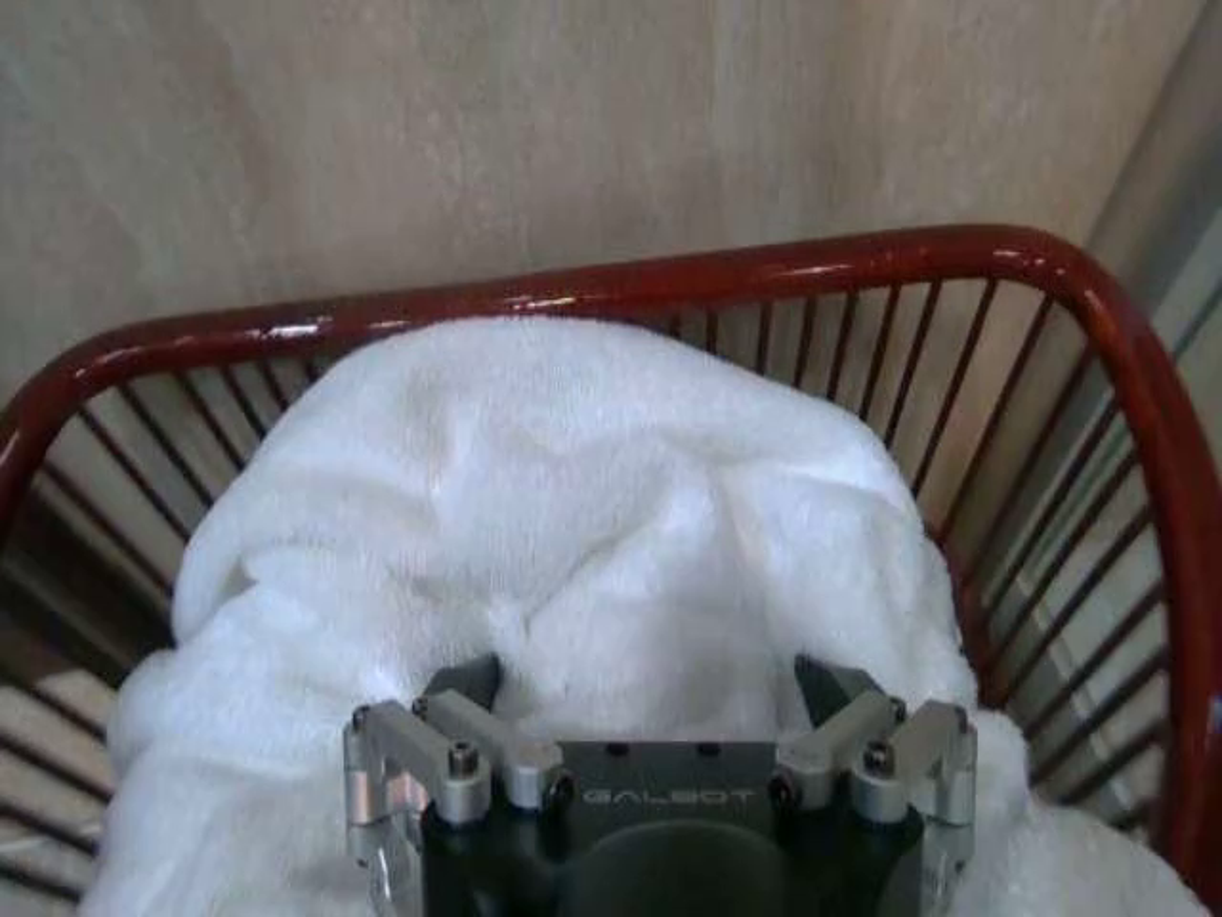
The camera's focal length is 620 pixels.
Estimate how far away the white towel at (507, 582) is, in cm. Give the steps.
Real size ≈ 26.7 cm
Endpoints: (117, 713), (887, 456)
Apparent size = √((887 − 117)² + (713 − 456)²) = 812 px
Depth = focal length × real size / apparent size = 620 × 26.7 / 812 = 20.4 cm
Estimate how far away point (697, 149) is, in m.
0.222
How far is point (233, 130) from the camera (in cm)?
19.8
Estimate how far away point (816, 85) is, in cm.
21.4
